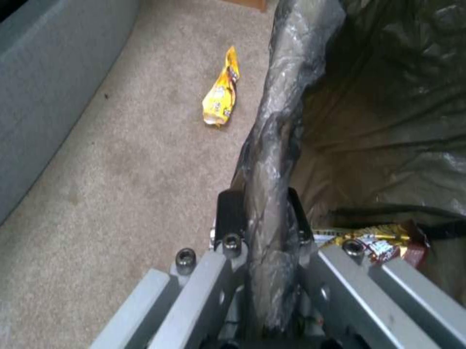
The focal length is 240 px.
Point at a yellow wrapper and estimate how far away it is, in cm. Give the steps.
Pixel: (219, 101)
Opposite edges: (209, 124), (236, 59)
Size in pixels = sqrt((236 - 209)^2 + (124 - 59)^2) = 70 px
Real size ≈ 16.5 cm
Distance from the camera = focal length * real size / size in pixels = 240 * 16.5 / 70 = 56.6 cm
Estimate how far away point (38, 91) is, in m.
0.426
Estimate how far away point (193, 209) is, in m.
0.479
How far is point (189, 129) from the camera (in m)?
0.566
